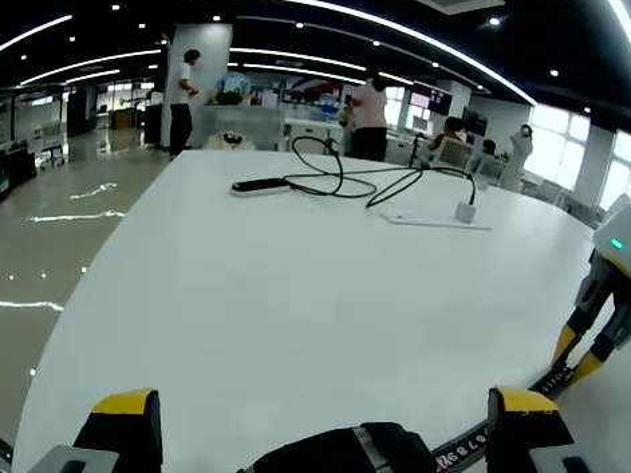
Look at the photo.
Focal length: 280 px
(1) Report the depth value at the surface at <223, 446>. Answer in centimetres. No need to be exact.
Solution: Maybe 13 cm.
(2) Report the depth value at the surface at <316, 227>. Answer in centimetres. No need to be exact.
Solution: Maybe 42 cm.
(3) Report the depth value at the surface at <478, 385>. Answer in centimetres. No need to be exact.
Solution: Maybe 18 cm.
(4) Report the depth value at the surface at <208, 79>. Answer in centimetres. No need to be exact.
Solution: Maybe 416 cm.
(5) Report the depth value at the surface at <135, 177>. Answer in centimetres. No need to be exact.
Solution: Maybe 283 cm.
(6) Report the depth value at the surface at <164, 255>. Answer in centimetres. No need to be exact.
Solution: Maybe 30 cm.
